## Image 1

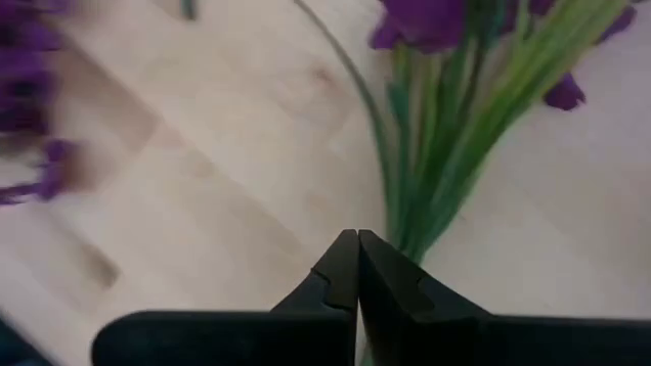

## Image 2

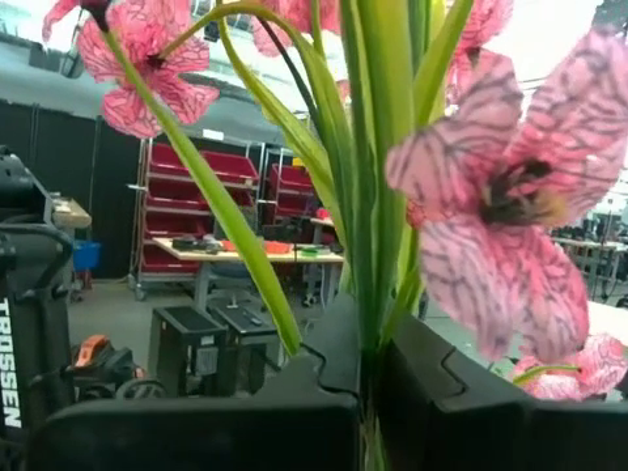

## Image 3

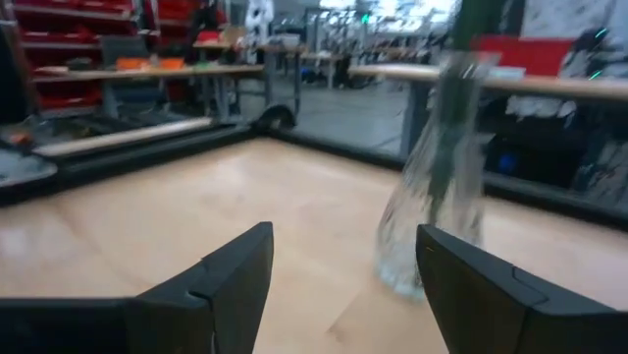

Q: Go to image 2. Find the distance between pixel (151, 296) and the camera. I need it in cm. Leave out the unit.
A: 402.2
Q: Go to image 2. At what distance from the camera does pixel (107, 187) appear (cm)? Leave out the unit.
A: 397.2
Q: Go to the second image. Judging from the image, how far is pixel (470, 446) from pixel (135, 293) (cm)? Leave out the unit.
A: 433.4
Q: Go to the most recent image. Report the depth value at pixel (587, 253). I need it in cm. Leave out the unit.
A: 25.6
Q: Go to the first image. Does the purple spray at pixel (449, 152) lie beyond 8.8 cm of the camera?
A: Yes.
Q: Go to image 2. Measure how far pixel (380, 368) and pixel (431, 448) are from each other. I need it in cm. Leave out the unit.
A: 2.6
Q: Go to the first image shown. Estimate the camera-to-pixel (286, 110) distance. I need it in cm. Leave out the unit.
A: 16.5
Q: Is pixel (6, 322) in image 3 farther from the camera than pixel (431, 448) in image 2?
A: No.
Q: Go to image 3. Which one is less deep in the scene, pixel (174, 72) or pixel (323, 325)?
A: pixel (323, 325)
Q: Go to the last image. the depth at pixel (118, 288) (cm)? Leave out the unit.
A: 19.8
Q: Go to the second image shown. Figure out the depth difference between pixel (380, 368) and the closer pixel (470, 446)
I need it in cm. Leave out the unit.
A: 3.7
